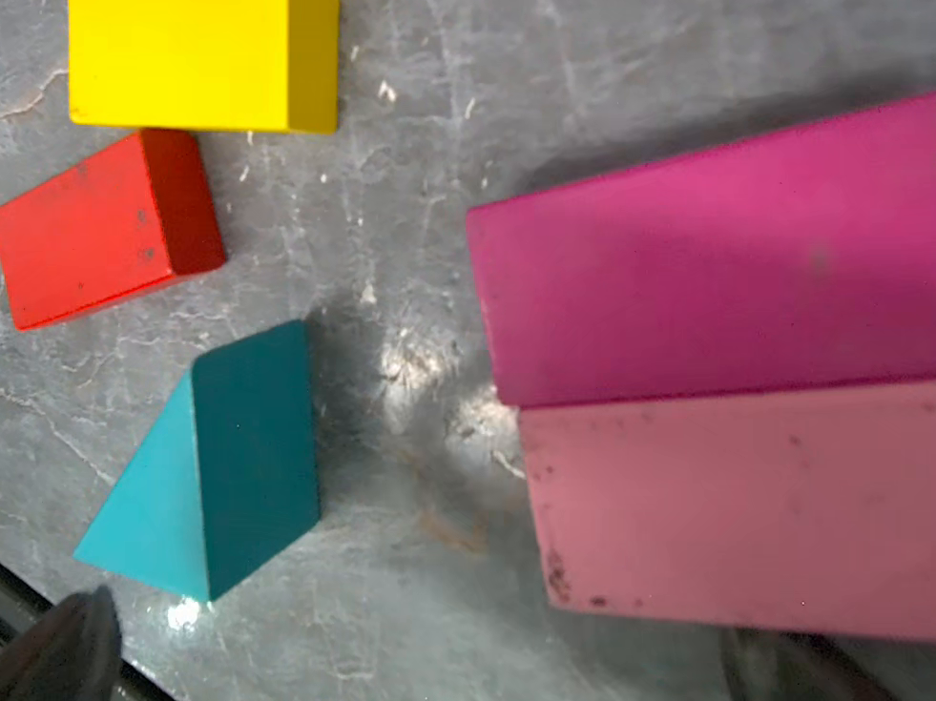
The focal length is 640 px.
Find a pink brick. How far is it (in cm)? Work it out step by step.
Pixel: (859, 510)
Endpoints: (796, 392), (816, 631)
Apparent span = sqrt((816 - 796)^2 + (631 - 392)^2) = 240 px
Real span: about 2.8 cm
Depth = focal length * real span / apparent span = 640 * 2.8 / 240 = 7.5 cm
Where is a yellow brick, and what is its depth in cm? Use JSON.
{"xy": [204, 33], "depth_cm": 11.7}
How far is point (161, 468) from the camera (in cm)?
11.2
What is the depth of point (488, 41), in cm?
10.7
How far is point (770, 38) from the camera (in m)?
0.087
